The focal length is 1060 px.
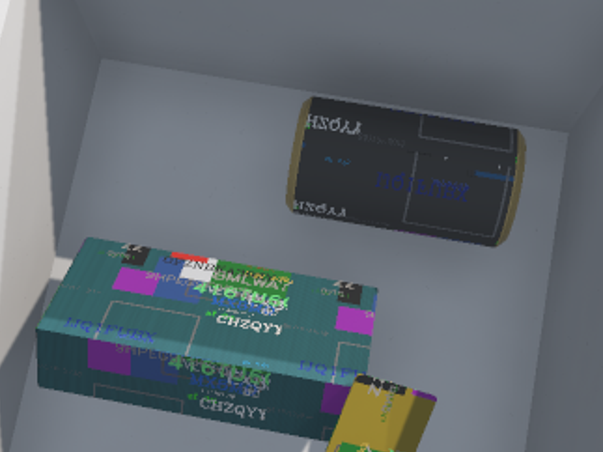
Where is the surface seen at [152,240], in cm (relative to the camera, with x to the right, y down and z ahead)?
(-8.8, 0.8, 62.2)

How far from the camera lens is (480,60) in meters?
0.563

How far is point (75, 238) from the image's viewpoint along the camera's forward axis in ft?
2.042

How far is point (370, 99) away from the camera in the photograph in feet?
2.103

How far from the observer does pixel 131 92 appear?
25.42 inches

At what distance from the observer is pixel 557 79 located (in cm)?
56.9

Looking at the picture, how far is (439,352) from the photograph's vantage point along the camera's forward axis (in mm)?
604

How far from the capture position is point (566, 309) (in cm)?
55.1

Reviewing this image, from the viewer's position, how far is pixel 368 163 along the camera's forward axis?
56.5 cm

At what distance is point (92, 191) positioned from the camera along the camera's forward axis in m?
0.630
